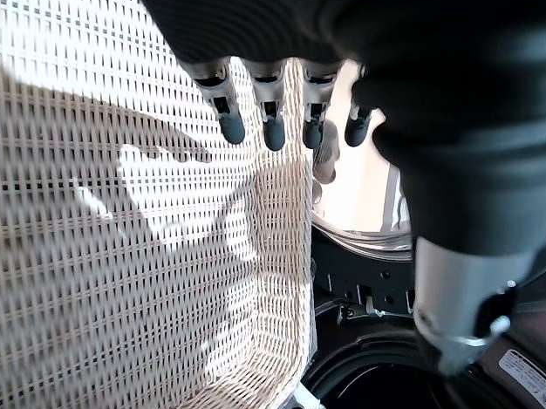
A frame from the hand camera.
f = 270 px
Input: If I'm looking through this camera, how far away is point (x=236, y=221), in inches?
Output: 11.8in
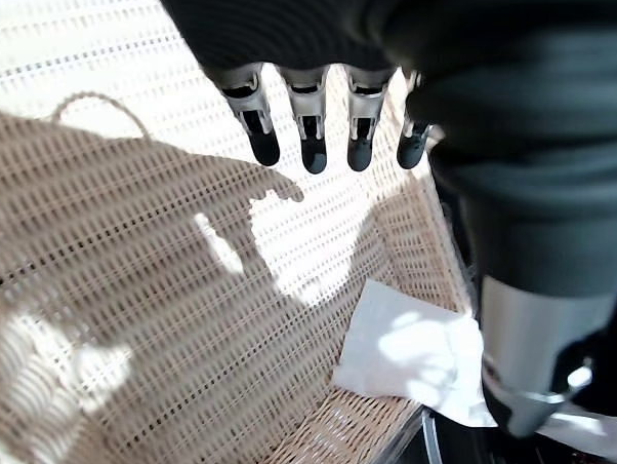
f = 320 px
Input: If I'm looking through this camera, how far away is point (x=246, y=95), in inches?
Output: 4.8in
